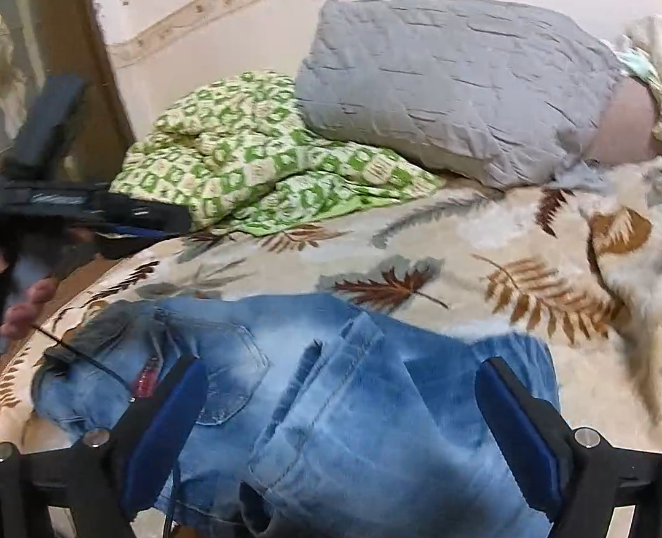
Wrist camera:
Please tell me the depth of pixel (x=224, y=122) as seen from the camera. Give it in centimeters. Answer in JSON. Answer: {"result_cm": 73.1}
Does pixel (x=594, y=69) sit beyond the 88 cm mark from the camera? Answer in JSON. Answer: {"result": false}
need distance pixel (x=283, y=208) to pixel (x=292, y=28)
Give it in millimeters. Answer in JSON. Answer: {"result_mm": 635}
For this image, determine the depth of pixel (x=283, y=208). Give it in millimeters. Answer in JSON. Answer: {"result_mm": 602}
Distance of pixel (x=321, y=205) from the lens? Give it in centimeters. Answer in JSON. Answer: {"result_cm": 60.3}
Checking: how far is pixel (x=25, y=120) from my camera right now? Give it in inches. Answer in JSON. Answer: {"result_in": 6.5}
